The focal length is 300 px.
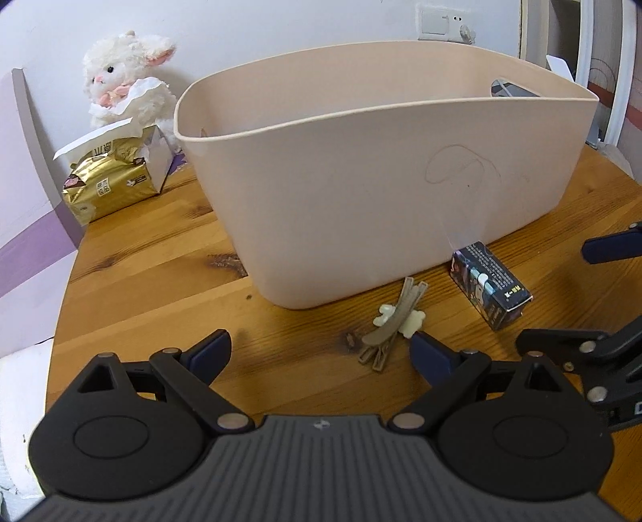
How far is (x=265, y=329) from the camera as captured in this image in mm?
175

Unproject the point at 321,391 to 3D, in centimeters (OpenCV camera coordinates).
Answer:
(-0.1, 6.6, 14.5)

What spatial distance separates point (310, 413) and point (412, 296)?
84 mm

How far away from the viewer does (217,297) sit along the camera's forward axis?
0.645 ft

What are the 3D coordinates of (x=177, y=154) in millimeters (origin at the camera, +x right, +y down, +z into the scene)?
(-212, -158, 383)

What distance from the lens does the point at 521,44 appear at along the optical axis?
0.539m

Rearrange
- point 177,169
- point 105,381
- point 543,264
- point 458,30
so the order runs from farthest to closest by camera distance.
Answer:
1. point 458,30
2. point 177,169
3. point 543,264
4. point 105,381

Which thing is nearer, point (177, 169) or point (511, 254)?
point (511, 254)

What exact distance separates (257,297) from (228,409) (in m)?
0.130

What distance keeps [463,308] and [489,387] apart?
0.088 meters

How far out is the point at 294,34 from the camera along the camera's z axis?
16.68 inches

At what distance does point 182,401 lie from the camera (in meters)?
0.068

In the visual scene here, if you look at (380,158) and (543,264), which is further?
(543,264)

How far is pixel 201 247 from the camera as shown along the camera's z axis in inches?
9.20

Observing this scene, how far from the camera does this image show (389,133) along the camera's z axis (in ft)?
0.314

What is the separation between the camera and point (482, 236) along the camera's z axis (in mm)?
170

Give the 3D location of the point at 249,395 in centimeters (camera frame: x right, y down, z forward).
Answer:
(-3.9, 7.2, 14.8)

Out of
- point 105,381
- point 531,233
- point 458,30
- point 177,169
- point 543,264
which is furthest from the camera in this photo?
point 458,30

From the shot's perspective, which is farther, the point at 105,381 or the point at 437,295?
the point at 437,295

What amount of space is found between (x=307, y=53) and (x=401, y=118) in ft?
0.661

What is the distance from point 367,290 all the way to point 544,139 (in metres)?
0.141

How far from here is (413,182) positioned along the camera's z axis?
11.7 centimetres

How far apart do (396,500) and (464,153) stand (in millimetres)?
124
